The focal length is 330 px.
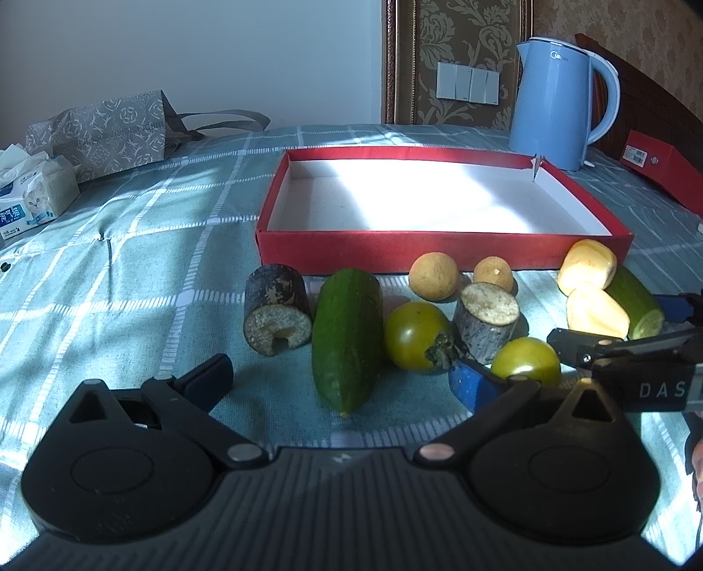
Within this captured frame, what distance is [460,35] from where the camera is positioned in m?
0.562

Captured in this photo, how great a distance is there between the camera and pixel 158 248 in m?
0.242

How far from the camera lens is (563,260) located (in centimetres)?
21.1

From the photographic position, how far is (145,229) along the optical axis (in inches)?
10.76

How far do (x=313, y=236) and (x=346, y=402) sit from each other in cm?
10.2

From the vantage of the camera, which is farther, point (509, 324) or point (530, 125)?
point (530, 125)

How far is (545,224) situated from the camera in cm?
27.4

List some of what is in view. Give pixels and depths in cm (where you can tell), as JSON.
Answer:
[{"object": "patterned bag", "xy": [101, 131], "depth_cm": 37.7}, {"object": "tissue pack", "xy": [34, 193]}]

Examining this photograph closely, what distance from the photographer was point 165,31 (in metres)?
0.503

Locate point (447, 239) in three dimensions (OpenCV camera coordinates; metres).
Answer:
(0.065, -0.024, 0.194)

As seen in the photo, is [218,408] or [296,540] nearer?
[296,540]

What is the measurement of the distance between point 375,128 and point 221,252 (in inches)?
18.21

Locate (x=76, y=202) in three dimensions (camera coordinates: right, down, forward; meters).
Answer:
(-0.393, -0.114, 0.358)

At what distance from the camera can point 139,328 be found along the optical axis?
17.2 centimetres

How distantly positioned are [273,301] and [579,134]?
0.585 meters

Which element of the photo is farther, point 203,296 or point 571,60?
point 571,60

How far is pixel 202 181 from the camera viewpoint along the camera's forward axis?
366 millimetres

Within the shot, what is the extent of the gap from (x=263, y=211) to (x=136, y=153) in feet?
1.163
